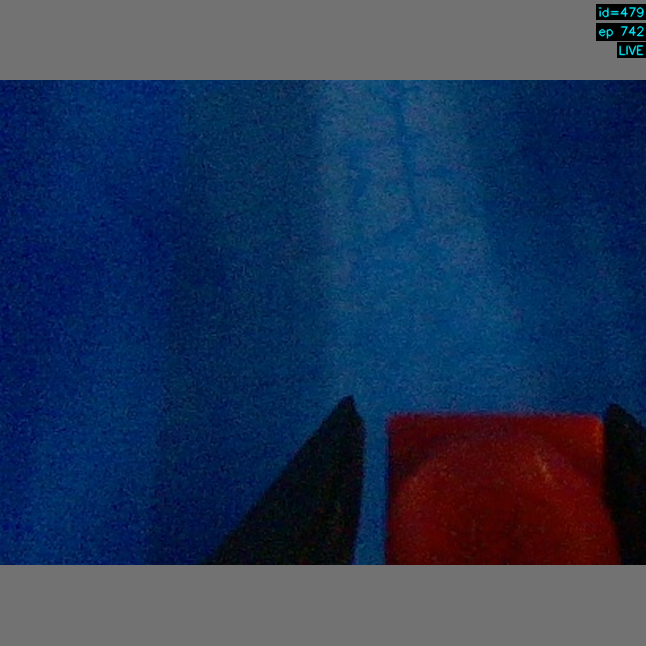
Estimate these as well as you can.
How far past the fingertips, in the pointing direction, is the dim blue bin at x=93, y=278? 134 mm more.
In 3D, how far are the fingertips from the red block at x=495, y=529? The fingertips are 27 mm from the red block at x=495, y=529.
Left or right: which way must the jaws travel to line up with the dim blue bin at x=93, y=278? Hmm, left.
